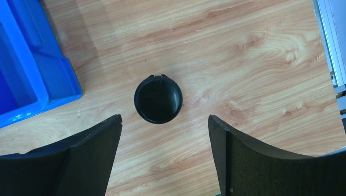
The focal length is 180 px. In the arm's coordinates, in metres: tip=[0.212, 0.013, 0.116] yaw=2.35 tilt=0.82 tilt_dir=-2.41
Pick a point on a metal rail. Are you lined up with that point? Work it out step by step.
Metal rail: at (331, 45)
Where the gripper would land, going straight down: (164, 107)
Error right in the picture ≈ 0.267 m
Error up in the picture ≈ 0.096 m
Picture right, in the arm's axes = (cos(yaw), sin(yaw)) = (cos(2.35), sin(2.35)) = (-0.703, 0.711)
Picture up, in the arm's axes = (-sin(yaw), cos(yaw)) = (-0.711, -0.703)
Move = error right × picture right + error up × picture up = 0.267 × (-0.703, 0.711) + 0.096 × (-0.711, -0.703) = (-0.256, 0.122) m
Goal = tip + move = (0.212, 0.013) + (-0.256, 0.122) = (-0.044, 0.135) m
Length of the move = √((-0.256)² + 0.122²) = 0.284 m
Lined up (within 0.02 m)? 0.284 ≥ 0.02, so no
